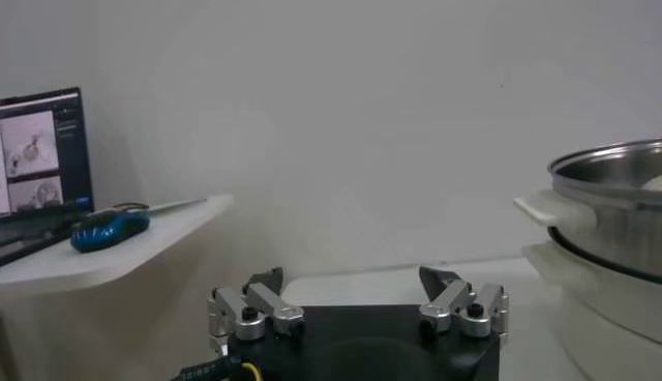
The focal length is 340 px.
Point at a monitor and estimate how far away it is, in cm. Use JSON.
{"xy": [41, 145], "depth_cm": 63.7}
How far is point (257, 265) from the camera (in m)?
0.746
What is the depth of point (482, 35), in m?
0.592
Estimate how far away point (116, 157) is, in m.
0.741
